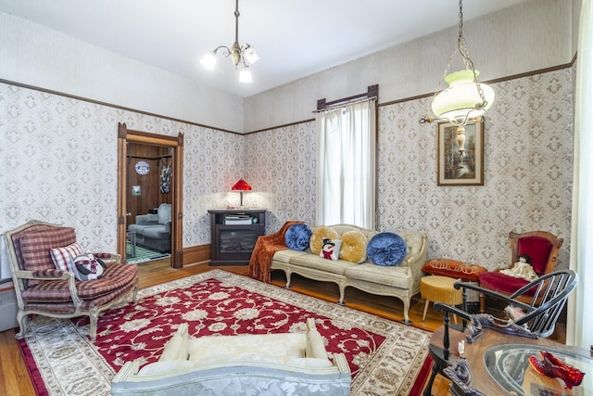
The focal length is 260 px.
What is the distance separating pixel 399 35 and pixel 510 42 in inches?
51.3

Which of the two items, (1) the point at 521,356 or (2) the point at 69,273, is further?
(2) the point at 69,273

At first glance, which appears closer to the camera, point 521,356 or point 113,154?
point 521,356

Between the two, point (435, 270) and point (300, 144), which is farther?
point (300, 144)

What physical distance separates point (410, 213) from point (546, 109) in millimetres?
1883

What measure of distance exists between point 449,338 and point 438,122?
2859mm

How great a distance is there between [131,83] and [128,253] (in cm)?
391

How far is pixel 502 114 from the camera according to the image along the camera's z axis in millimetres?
3174

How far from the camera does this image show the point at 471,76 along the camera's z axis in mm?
1921

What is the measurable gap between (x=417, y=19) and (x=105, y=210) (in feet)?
17.1

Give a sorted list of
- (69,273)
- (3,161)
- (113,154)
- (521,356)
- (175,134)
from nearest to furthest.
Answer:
(521,356) → (69,273) → (3,161) → (113,154) → (175,134)

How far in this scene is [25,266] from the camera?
9.17 ft

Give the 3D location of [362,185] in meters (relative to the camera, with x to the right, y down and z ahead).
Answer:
(1.08, -0.21, 4.28)

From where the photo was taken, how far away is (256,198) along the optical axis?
19.5 ft

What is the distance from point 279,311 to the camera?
10.5ft

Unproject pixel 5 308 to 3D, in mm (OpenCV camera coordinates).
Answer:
(-3083, 1167, 2777)

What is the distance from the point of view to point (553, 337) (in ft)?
8.66

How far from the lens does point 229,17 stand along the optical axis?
3.29 m

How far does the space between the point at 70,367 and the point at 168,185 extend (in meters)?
6.57

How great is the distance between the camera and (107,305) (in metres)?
2.78

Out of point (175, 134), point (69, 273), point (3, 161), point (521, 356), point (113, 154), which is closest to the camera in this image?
point (521, 356)

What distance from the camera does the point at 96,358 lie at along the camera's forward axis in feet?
7.48

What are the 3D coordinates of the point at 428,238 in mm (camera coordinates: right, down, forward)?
(1863, 575, 3703)
